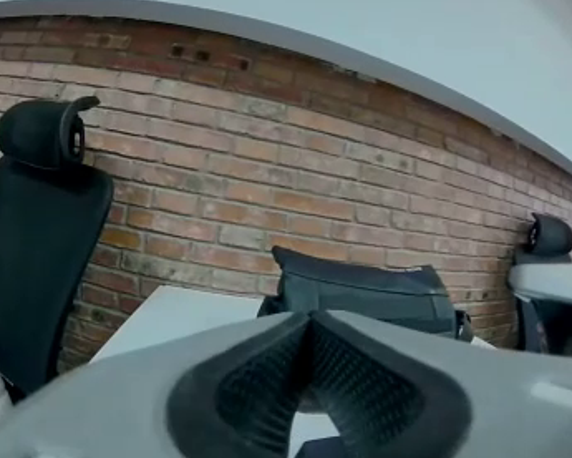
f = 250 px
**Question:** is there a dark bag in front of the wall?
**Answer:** Yes, a dark bag is sitting in front of the wall.

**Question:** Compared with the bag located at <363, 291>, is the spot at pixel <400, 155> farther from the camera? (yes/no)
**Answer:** yes

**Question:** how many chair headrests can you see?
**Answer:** There are two, one on the left and one on the right.

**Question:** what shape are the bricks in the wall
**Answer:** They're rectangular.

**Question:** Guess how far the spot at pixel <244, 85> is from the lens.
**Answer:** 61.2 cm

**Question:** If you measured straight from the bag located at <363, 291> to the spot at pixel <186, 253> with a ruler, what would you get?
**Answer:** 46.8 cm

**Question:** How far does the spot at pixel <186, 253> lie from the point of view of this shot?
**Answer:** 64.0 cm

